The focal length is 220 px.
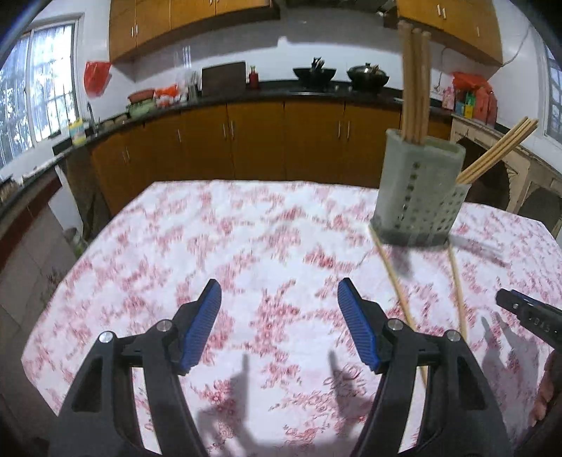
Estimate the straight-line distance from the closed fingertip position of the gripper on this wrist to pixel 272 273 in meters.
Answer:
0.115

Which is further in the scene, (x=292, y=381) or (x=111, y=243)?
(x=111, y=243)

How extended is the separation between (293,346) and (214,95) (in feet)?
6.440

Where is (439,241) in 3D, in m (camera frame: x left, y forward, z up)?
(-0.241, 0.262, -0.018)

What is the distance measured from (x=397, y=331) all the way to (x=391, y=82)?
2037mm

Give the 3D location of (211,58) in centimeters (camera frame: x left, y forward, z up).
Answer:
(62.5, 142.7, 154.9)

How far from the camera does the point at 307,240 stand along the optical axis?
0.287m

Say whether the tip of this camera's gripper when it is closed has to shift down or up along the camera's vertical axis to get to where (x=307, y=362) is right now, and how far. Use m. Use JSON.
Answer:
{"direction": "down", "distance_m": 0.081}

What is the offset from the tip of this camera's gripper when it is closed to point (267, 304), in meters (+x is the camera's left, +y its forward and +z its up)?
(0.013, 0.081, -0.042)

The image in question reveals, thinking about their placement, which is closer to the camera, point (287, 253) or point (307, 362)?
point (307, 362)

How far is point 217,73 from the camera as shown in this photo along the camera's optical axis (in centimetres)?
148.7

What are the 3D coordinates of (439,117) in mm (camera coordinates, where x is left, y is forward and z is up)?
(-1057, 999, 741)

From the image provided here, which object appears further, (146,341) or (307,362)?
(307,362)

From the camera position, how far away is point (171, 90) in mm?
1550

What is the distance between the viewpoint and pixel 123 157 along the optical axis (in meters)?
1.196

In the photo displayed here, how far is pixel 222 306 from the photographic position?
0.209m

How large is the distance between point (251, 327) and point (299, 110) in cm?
131.0

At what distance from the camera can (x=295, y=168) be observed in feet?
4.749

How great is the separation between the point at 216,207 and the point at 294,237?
0.152 metres

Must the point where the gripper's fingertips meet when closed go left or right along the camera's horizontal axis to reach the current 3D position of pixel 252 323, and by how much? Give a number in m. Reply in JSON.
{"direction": "left", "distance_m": 0.027}

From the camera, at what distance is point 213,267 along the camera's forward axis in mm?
252

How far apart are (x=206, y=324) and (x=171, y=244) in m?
0.233

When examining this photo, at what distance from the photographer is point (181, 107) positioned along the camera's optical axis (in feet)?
4.069

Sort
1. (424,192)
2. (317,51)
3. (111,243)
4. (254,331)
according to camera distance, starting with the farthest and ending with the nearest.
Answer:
(317,51) → (111,243) → (424,192) → (254,331)

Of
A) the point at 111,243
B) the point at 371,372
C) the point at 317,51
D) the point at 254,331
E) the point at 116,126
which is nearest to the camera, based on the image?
the point at 371,372

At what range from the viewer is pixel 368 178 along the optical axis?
1.409 metres

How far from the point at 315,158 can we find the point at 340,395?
140.2cm
